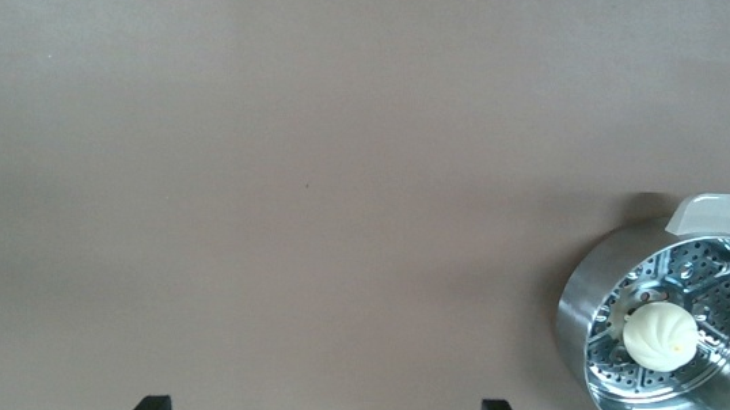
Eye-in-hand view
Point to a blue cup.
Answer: I can't tell, because I don't see any blue cup.
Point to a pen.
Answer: I can't tell, because I don't see any pen.
